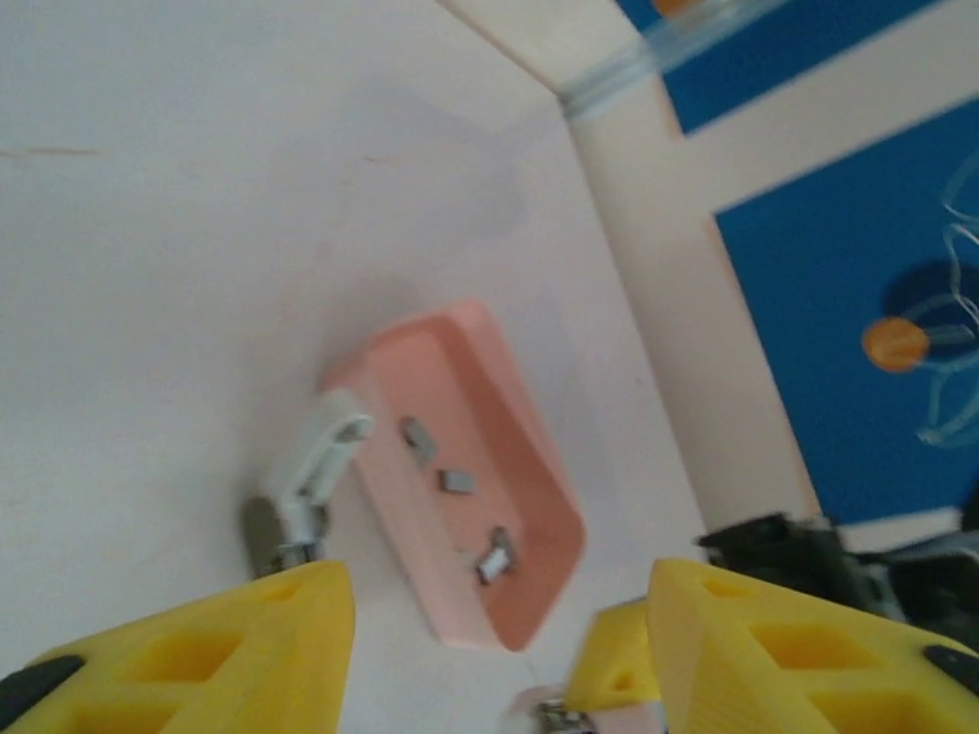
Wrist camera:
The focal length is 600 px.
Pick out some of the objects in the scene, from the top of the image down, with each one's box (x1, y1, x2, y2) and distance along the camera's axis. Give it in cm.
- pink plastic tray: [326, 301, 584, 650]; 40.6 cm
- orange round object: [863, 317, 930, 373]; 68.3 cm
- small gray metal block: [401, 416, 437, 468]; 34.9 cm
- small gray metal block: [439, 469, 476, 495]; 36.2 cm
- small gray metal block: [476, 526, 517, 586]; 37.5 cm

